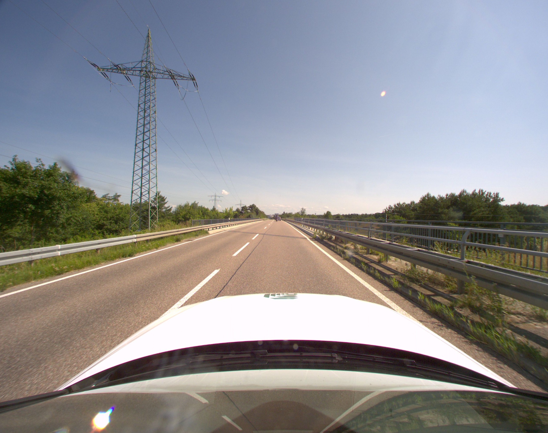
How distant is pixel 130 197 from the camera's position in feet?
110

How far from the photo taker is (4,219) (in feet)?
35.3

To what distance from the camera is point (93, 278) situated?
17.9ft

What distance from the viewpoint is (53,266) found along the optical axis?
5.90 meters

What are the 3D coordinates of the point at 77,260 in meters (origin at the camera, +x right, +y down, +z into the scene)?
(-6.41, 1.42, 6.57)

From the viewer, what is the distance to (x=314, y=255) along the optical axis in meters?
8.15

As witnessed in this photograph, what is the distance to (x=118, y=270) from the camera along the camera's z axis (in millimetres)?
6258

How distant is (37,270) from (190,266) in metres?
3.61

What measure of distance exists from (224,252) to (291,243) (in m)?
4.41

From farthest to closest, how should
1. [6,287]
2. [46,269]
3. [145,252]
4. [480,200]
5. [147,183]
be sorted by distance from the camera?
[480,200] > [147,183] > [145,252] > [46,269] > [6,287]

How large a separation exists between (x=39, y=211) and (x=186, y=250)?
28.5 feet

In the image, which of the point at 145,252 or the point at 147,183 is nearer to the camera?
the point at 145,252

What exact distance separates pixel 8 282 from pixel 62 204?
1015 cm

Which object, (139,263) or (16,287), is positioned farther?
(139,263)

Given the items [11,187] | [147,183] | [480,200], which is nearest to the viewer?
[11,187]

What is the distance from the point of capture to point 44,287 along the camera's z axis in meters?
4.77

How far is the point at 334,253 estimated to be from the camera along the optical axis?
28.5 feet

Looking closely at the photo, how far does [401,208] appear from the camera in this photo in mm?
66396

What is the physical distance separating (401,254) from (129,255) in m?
9.49

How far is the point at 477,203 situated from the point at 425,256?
205 feet

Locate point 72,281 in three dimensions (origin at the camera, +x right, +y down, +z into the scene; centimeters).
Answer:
(-527, 168, 526)

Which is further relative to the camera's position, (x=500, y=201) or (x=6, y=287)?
(x=500, y=201)

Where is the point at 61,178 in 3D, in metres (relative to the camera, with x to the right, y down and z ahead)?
(-13.37, -2.25, 12.67)
